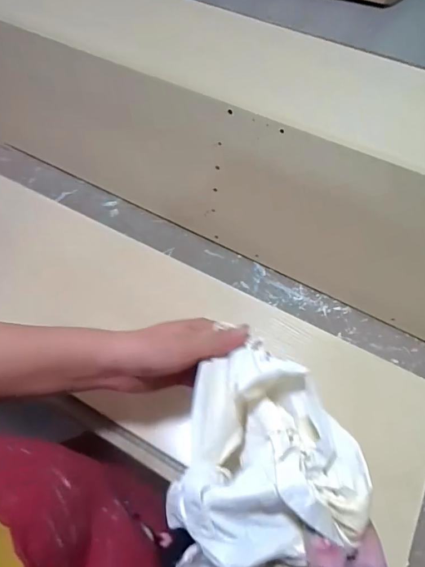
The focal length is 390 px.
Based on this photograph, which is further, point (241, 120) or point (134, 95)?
point (134, 95)

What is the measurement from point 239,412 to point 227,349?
0.053 meters

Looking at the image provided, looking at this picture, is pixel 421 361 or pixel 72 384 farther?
pixel 421 361

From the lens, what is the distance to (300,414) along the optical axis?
0.311 meters

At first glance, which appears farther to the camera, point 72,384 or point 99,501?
point 72,384

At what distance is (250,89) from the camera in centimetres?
63.6

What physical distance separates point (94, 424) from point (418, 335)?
15.26 inches

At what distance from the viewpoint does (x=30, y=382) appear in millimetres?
359

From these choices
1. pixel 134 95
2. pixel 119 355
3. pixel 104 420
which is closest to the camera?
pixel 119 355

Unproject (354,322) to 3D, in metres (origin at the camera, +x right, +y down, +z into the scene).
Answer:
(0.184, 0.048, 0.482)

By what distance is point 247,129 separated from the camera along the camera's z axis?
42.5 centimetres

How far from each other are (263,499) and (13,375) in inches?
8.93

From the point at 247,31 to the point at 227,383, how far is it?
51.4 centimetres

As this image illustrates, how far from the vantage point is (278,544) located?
272mm

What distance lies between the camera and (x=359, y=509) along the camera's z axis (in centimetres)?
25.3

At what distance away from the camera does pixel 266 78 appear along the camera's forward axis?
0.610 meters

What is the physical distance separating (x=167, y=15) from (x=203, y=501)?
667 mm

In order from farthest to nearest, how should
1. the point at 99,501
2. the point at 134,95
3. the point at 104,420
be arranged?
the point at 134,95 > the point at 104,420 > the point at 99,501

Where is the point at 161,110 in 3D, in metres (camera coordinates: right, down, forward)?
(-0.064, -0.240, 0.536)

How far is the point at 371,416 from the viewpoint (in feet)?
1.401

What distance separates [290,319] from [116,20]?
54.9 centimetres

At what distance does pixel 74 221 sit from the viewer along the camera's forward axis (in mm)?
611

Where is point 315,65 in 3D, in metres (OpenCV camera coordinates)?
(0.156, -0.325, 0.542)
